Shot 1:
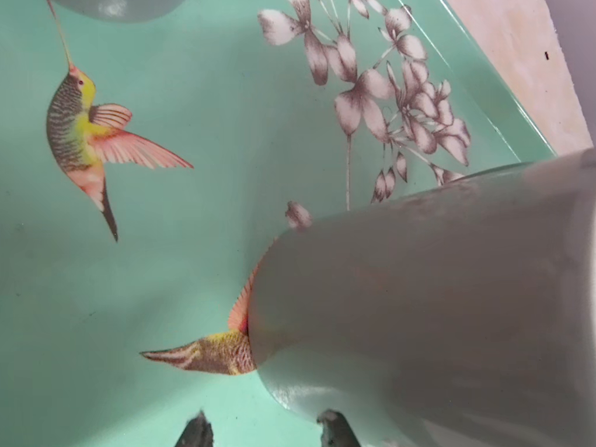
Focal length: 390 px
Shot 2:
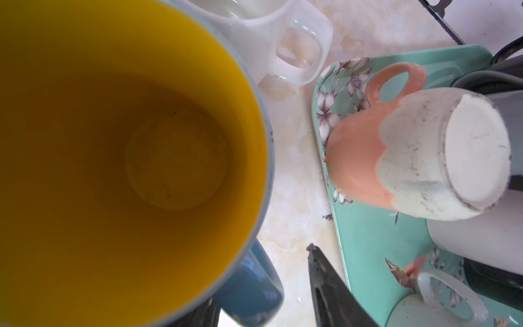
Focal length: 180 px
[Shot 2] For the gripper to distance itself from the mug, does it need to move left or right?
left

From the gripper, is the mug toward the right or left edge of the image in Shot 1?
right

